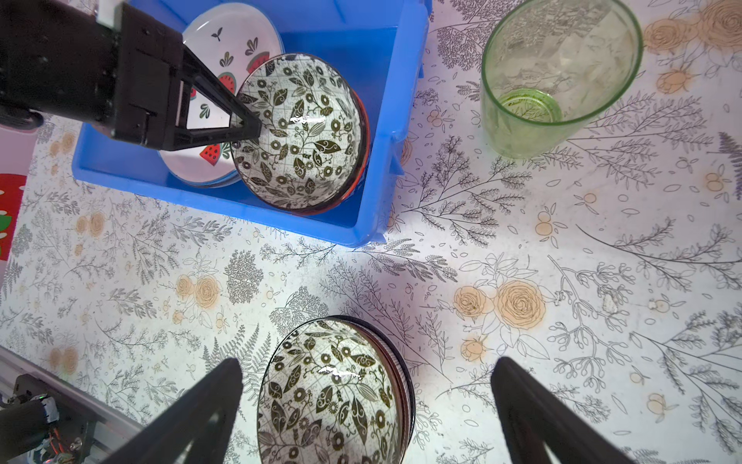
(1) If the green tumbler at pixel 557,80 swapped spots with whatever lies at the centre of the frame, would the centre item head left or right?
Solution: right
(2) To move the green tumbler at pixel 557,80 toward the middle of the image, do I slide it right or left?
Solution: left
